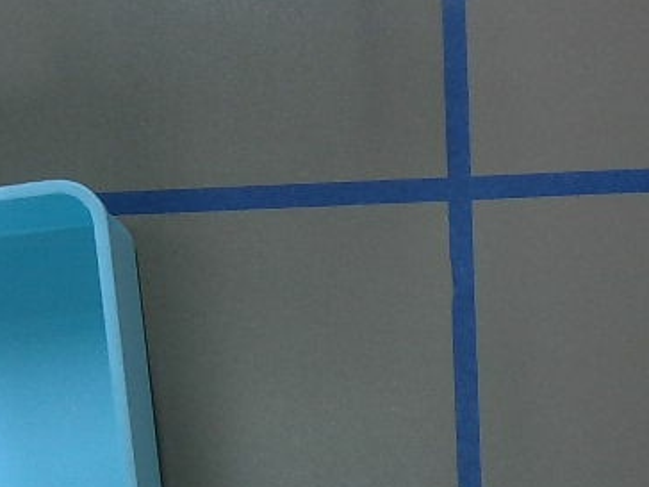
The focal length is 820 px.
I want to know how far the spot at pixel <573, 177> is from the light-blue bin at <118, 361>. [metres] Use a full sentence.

The 3D distance between the spot at pixel <573, 177> and the light-blue bin at <118, 361> comes to 0.211 m.

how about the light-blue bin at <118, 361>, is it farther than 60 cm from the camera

No

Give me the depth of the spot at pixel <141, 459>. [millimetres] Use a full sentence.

From where the picture was taken, the spot at pixel <141, 459> is about 287 mm away.

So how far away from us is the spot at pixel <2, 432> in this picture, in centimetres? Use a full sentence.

The spot at pixel <2, 432> has a depth from the camera of 34.2 cm.

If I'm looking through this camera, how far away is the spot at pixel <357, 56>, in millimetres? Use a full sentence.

The spot at pixel <357, 56> has a depth from the camera of 355 mm.

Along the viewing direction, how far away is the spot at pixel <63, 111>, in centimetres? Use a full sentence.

The distance from the camera to the spot at pixel <63, 111> is 34.5 cm.

